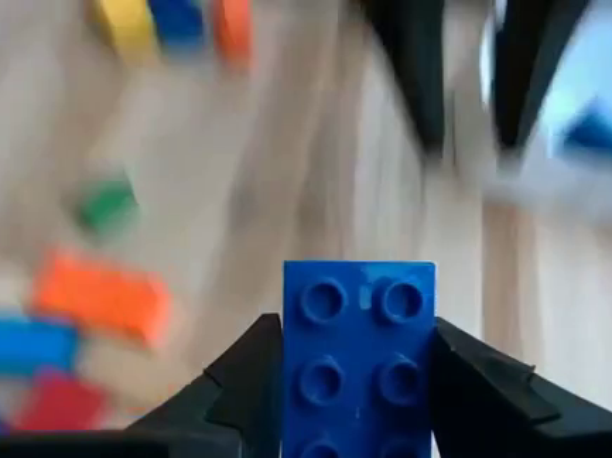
Q: Find the distance between the blue block at pixel (358, 317) and the camera. In millimetres, please. Just the number.
A: 95
Q: how big is the orange brick at pixel (113, 298) lengthwise
In millimetres, please. Just the number.
A: 69
Q: I'm wondering whether the orange brick at pixel (113, 298) is less wide than 80 mm. True or false?
A: True
Q: Find the depth of the green block at pixel (108, 207). In millimetres, please. Just the number.
A: 257
